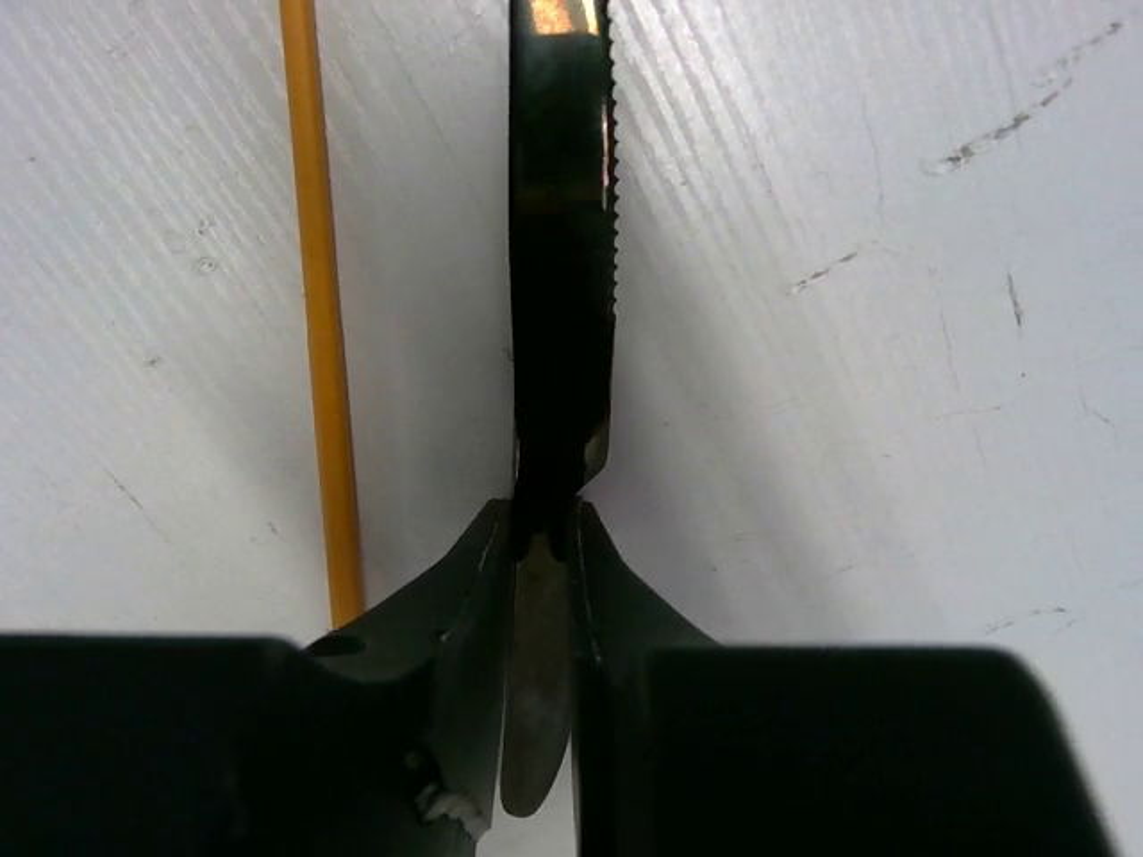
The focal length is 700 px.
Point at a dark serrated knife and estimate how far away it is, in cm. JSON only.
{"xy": [561, 143], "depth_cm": 11.4}
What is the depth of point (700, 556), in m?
0.154
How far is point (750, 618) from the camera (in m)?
0.162
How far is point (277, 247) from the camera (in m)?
0.124
